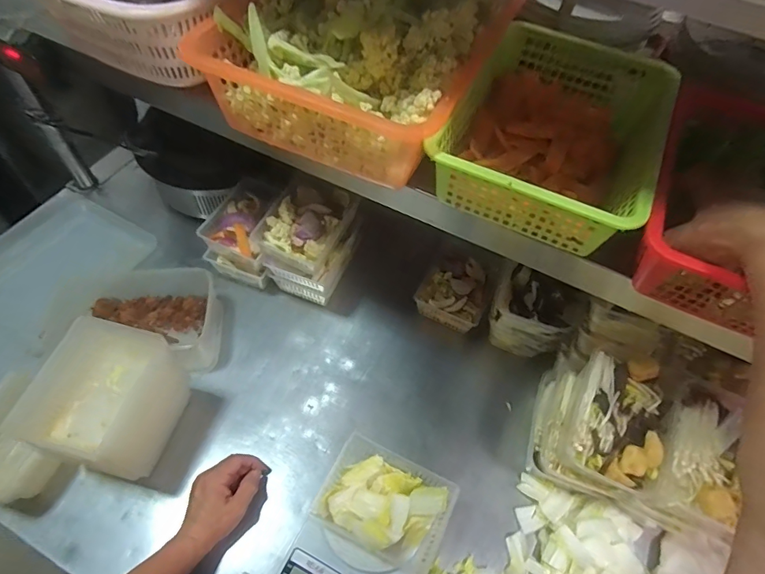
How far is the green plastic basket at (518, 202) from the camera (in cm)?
46.3
